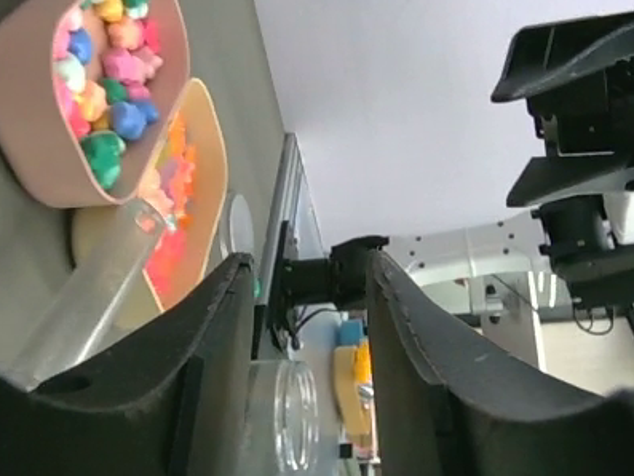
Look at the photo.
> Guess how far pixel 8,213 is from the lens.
0.292m
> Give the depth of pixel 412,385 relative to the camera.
0.076m
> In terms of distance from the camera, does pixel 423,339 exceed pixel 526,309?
no
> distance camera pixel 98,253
0.319m
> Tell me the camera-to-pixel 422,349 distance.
0.088m
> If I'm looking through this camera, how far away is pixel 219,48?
0.671m
